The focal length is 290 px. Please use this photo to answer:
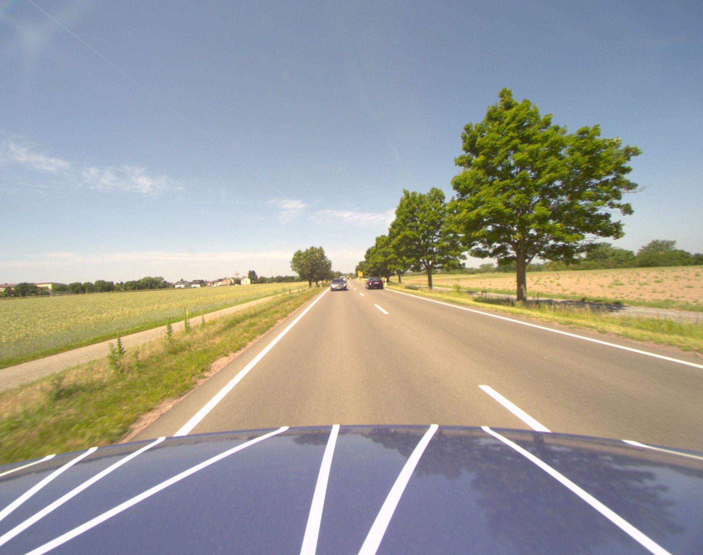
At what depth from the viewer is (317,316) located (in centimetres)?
1233

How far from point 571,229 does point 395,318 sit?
8.97 meters

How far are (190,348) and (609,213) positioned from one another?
59.6ft

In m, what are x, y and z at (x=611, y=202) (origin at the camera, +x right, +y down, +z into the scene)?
(11.14, -3.23, 13.20)

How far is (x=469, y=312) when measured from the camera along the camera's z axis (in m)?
12.6

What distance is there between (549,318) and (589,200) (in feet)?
23.0

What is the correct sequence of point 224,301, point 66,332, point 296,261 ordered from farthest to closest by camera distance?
point 296,261, point 224,301, point 66,332

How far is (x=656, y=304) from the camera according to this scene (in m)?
16.7

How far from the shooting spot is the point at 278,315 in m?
13.2

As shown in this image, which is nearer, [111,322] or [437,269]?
[111,322]

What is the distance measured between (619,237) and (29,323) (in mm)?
30727

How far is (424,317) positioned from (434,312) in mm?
1650

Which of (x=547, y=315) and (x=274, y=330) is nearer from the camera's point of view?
(x=274, y=330)

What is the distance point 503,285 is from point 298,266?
3258 centimetres

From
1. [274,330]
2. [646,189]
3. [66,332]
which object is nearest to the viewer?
[274,330]

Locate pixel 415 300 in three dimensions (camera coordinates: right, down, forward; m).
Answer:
(4.04, 1.50, 19.03)

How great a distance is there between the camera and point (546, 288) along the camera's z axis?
3342 cm

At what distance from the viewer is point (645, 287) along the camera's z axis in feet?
94.5

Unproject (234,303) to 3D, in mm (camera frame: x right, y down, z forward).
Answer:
(-12963, 2885, 31220)

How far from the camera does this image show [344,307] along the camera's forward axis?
15.9 metres

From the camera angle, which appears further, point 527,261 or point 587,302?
point 587,302

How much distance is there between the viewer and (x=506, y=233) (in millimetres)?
14334

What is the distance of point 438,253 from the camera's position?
29914 millimetres
